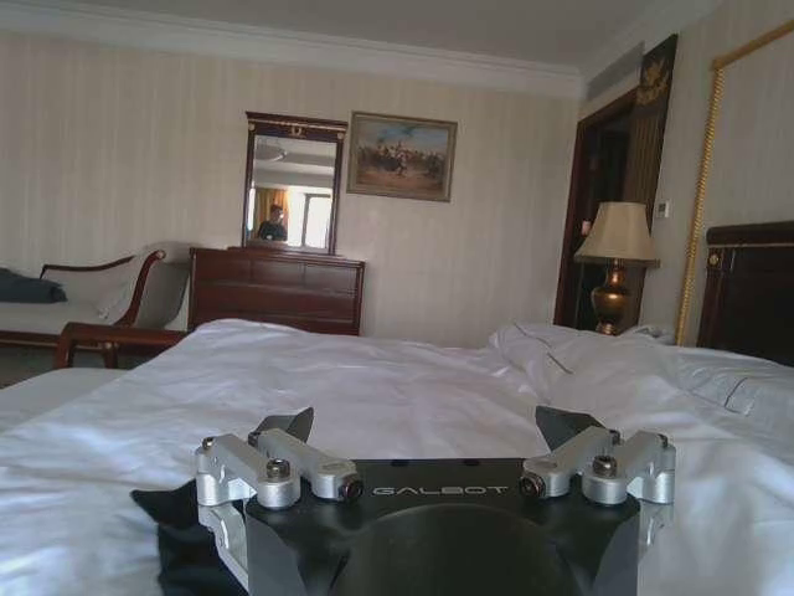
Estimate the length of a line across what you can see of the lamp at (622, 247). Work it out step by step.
Physical size ≈ 57.2 cm
Edges: (593, 306), (643, 205)
Apparent size = √((643 - 593)² + (306 - 205)²) = 113 px
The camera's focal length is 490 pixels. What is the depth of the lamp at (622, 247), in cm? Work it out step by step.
Depth = focal length · physical size / apparent size = 490 · 57.2 / 113 = 248.0 cm
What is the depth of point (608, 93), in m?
3.309
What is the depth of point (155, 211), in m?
3.564
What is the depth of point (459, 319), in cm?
383.4
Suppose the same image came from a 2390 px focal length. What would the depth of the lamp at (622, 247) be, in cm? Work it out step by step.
Depth = focal length · physical size / apparent size = 2390 · 57.2 / 113 = 1209.8 cm
